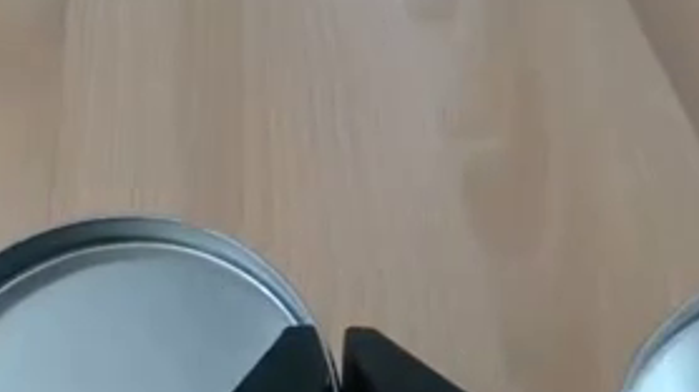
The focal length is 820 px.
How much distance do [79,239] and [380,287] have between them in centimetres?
11.0

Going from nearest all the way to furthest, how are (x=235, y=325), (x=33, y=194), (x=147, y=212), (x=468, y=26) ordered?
1. (x=235, y=325)
2. (x=147, y=212)
3. (x=468, y=26)
4. (x=33, y=194)

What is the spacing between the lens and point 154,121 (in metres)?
0.266

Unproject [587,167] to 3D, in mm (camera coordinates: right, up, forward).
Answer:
(68, 8, 245)

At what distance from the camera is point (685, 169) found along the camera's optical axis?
24.2 cm

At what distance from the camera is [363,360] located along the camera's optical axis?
0.097 meters

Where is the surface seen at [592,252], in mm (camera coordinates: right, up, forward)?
(65, -16, 227)

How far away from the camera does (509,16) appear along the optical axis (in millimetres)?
284

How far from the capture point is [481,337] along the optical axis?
214mm

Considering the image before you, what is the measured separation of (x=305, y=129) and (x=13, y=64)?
0.168 meters

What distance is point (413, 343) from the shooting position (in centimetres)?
21.4

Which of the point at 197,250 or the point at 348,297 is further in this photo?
the point at 348,297

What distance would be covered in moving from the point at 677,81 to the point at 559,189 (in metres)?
0.112

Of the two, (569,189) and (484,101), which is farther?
(484,101)

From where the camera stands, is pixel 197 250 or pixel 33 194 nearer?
pixel 197 250

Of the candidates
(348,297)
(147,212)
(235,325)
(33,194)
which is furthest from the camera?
(33,194)

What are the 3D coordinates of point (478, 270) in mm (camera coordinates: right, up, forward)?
(35, -20, 226)

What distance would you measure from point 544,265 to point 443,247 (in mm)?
27

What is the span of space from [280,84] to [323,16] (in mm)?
35

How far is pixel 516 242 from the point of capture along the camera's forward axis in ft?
0.758

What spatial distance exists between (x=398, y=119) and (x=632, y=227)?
0.248ft

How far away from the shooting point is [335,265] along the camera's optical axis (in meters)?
0.230

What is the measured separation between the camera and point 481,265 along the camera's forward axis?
0.227 m
